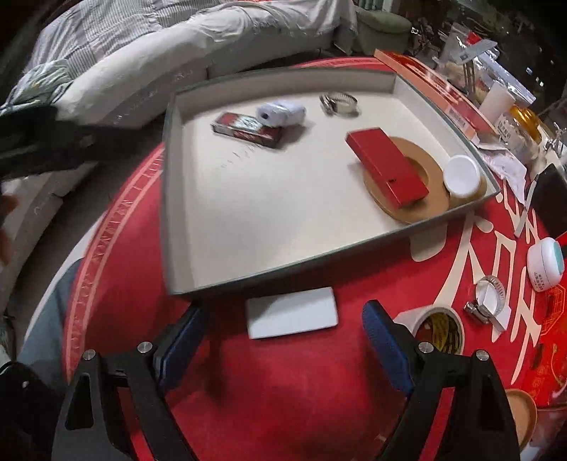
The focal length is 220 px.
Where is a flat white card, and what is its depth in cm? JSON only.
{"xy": [292, 312], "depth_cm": 11.7}
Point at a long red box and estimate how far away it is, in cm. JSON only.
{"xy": [435, 85], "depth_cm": 23.5}
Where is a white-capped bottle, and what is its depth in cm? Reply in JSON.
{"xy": [460, 176], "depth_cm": 12.3}
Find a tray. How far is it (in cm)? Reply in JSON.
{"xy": [170, 198], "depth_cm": 12.5}
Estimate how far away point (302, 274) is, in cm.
13.5
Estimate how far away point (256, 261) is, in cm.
13.4
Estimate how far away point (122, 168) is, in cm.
70.3
